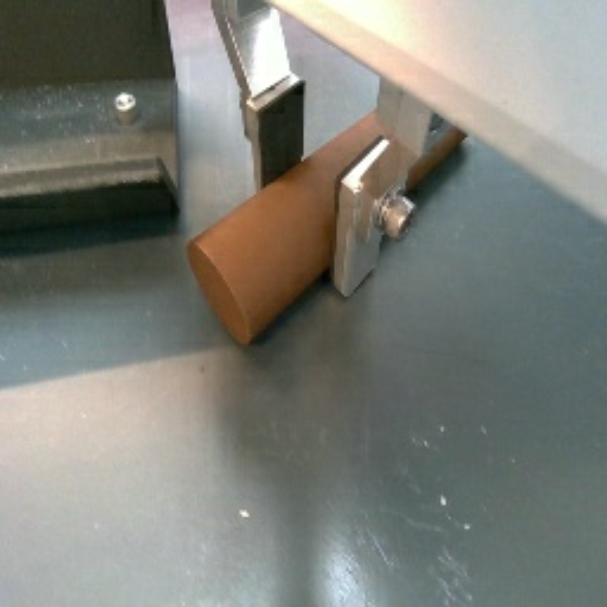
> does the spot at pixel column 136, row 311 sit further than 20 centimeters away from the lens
no
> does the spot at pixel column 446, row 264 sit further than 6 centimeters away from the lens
yes
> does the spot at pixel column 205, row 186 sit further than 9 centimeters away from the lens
yes
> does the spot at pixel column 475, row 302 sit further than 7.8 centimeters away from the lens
yes
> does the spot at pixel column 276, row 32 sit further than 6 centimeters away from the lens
yes
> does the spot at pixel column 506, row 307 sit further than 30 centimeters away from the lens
no
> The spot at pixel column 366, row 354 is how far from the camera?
approx. 12.9 centimeters
